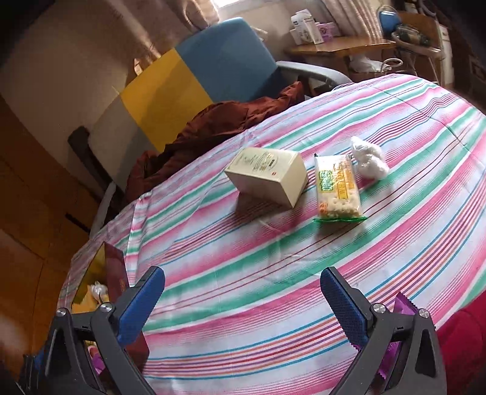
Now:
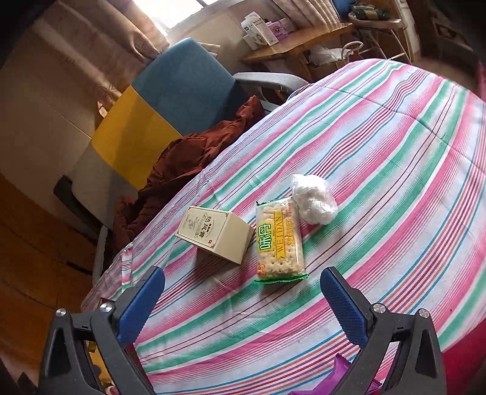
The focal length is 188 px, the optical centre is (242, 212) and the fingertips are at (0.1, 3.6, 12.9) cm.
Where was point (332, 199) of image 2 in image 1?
[385, 162]
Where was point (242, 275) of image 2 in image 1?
[294, 218]
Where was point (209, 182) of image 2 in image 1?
[257, 138]
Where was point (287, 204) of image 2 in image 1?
[345, 159]
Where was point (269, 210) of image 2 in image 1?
[329, 160]
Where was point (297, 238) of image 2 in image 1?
[356, 187]
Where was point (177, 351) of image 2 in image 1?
[198, 303]
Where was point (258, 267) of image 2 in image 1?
[320, 205]
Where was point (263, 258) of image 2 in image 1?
[325, 198]
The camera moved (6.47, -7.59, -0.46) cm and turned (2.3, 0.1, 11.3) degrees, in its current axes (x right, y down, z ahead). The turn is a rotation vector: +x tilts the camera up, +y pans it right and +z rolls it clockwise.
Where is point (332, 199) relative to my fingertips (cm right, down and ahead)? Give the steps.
Match in image 1: (385, 162)
Lens distortion: too large to triangulate
Estimated depth ≈ 18.3 cm
Right of the camera ≈ 9.7 cm
Down from the camera ≈ -1.4 cm
From the fingertips = (right, down, depth) − fingertips = (9.7, -1.4, 18.3) − (0.1, 3.6, 12.9) = (9.6, -5.0, 5.4) cm
Between the fingers? no
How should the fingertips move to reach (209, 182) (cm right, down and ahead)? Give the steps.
Match in image 1: (257, 138)
Lens distortion: too large to triangulate
Estimated depth ≈ 35.8 cm
Right of the camera ≈ -6.3 cm
Down from the camera ≈ -5.9 cm
From the fingertips = (right, down, depth) − fingertips = (-6.3, -5.9, 35.8) − (0.1, 3.6, 12.9) = (-6.4, -9.5, 22.9) cm
Between the fingers? no
